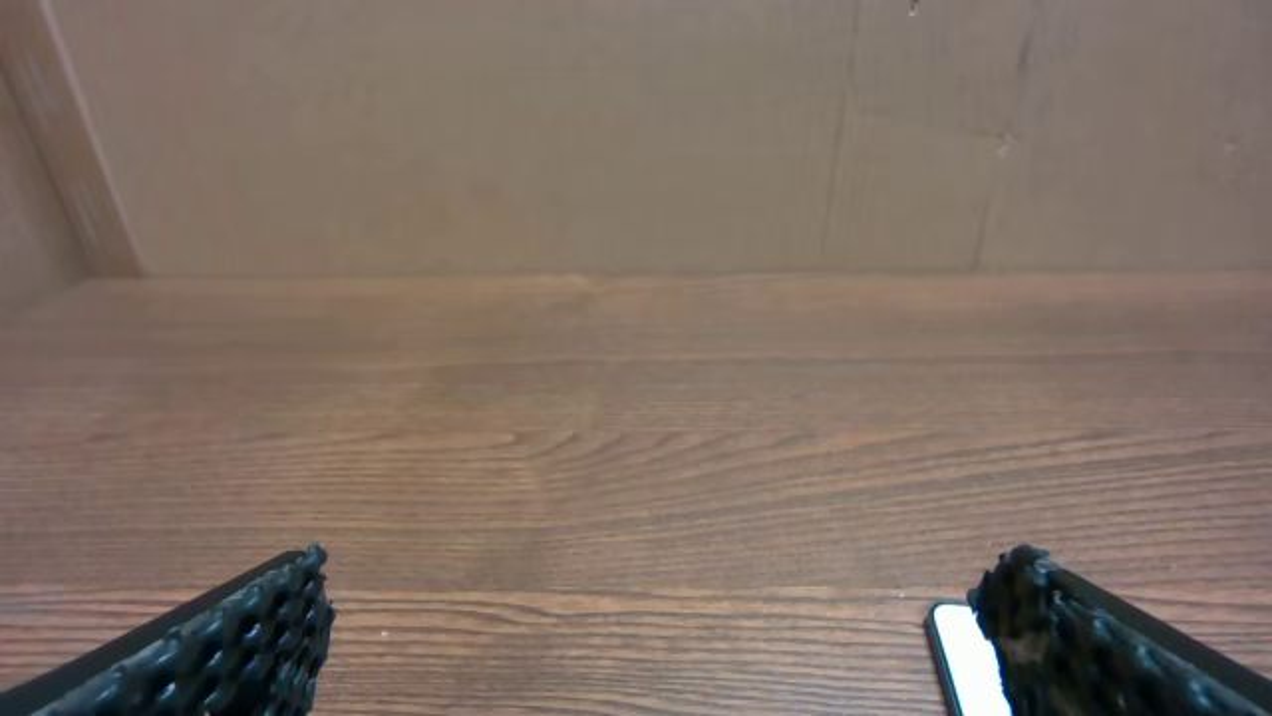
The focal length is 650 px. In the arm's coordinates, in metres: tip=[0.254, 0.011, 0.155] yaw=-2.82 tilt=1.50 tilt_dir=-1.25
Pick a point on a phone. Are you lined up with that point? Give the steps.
Phone: pixel (964, 653)
Going straight down, the gripper lands: below the picture
Gap right in the picture ≈ 0.137 m
Gap up in the picture ≈ 0.104 m
Picture right, in the arm's axes = (cos(yaw), sin(yaw)) = (cos(-2.82), sin(-2.82)) = (-0.949, -0.316)
Picture up, in the arm's axes = (-sin(yaw), cos(yaw)) = (0.316, -0.949)
Move = gap right × picture right + gap up × picture up = 0.137 × (-0.949, -0.316) + 0.104 × (0.316, -0.949) = (-0.097, -0.142) m
Target = tip + move = (0.254, 0.011) + (-0.097, -0.142) = (0.157, -0.131) m
Distance to move = √((-0.097)² + (-0.142)²) = 0.172 m
Lined up (within 0.02 m)? 0.172 ≥ 0.02, so no
